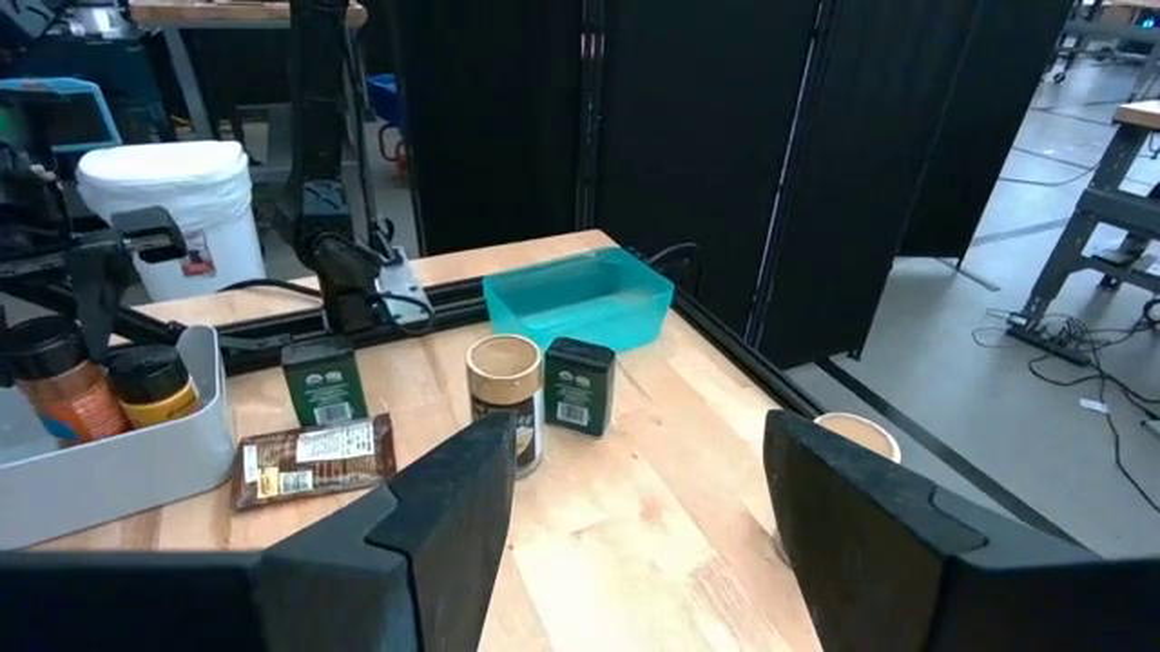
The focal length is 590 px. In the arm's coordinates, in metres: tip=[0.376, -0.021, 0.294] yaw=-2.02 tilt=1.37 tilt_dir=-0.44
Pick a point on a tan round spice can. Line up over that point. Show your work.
Tan round spice can: pixel (504, 361)
Going straight down, the gripper lands: below the picture
Error right in the picture ≈ -0.079 m
Error up in the picture ≈ 0.295 m
Picture right, in the arm's axes = (cos(yaw), sin(yaw)) = (cos(-2.02), sin(-2.02)) = (-0.434, -0.901)
Picture up, in the arm's axes = (-sin(yaw), cos(yaw)) = (0.901, -0.434)
Move = error right × picture right + error up × picture up = -0.079 × (-0.434, -0.901) + 0.295 × (0.901, -0.434) = (0.300, -0.057) m
Target = tip + move = (0.376, -0.021) + (0.300, -0.057) = (0.676, -0.078) m
Length of the move = √(0.300² + (-0.057)²) = 0.305 m
Lined up before the move (within 0.02 m)? 0.305 ≥ 0.02, so no
